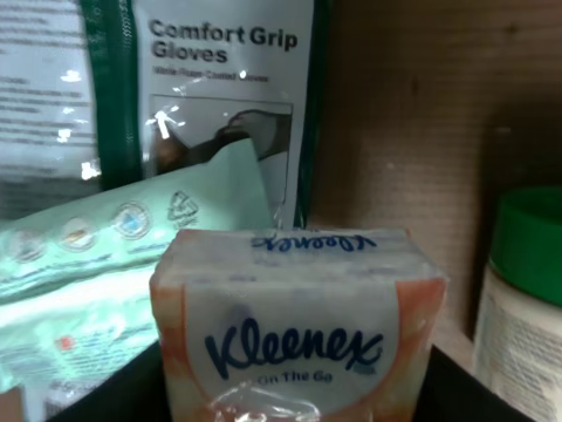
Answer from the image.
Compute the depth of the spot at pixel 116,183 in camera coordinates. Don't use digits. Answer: fifteen centimetres
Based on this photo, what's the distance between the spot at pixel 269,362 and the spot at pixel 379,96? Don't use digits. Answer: eleven centimetres
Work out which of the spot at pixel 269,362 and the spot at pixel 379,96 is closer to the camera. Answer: the spot at pixel 269,362
